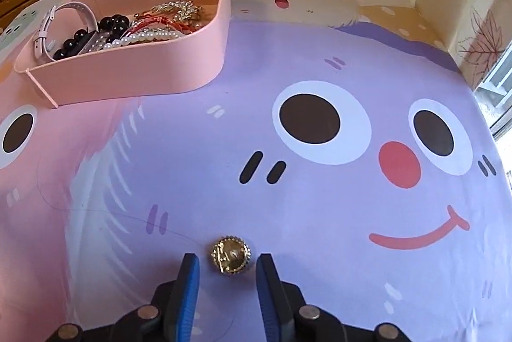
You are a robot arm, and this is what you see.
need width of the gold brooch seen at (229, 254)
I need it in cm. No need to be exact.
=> 2 cm
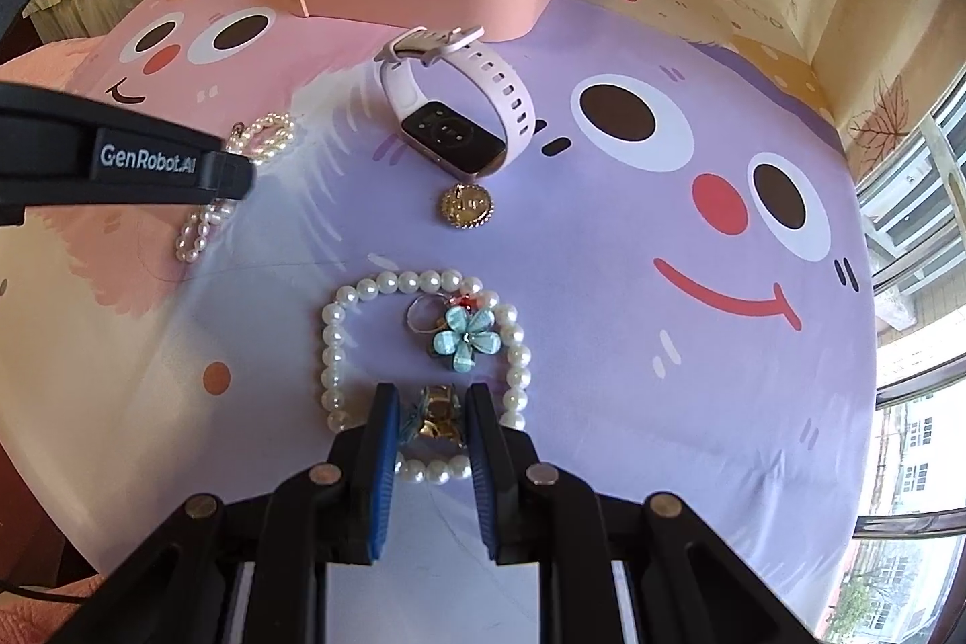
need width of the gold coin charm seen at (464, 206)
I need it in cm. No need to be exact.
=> 2 cm
